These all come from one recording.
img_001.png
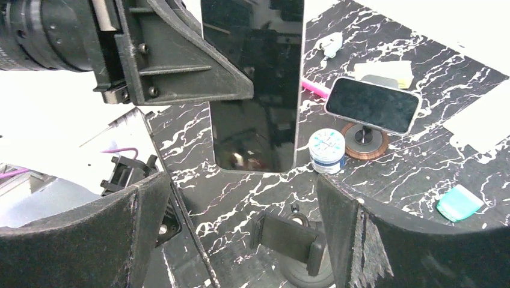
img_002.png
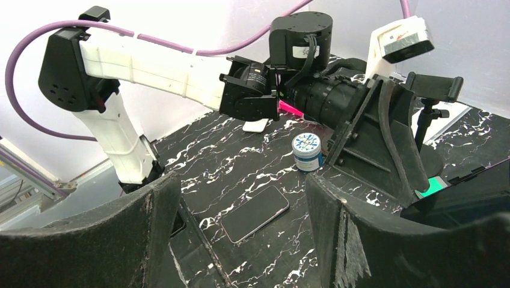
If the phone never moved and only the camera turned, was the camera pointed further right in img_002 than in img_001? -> Yes.
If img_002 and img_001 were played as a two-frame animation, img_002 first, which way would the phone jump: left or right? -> Right.
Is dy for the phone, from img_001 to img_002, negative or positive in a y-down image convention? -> Positive.
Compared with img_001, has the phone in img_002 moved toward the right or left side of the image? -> Left.
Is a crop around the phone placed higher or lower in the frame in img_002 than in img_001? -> Lower.
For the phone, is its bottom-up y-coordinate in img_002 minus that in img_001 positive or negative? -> Negative.
